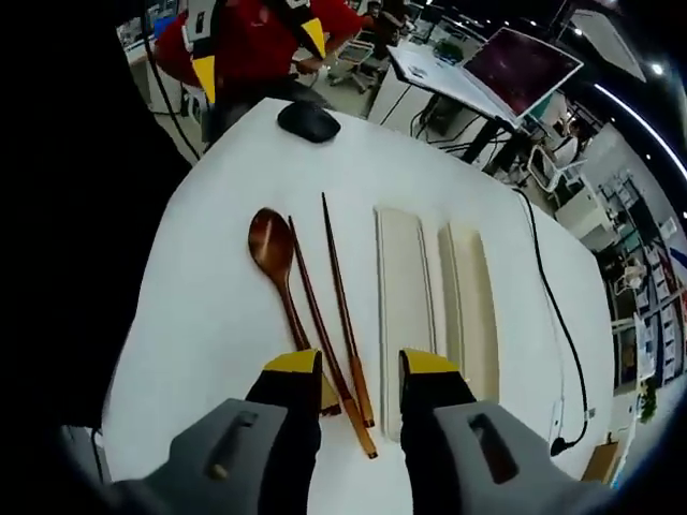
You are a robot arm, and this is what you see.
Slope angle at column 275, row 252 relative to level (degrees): 18°
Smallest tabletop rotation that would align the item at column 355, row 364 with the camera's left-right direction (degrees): 76°
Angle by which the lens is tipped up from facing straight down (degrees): 31°
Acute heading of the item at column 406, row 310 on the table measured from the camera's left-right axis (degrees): 88°
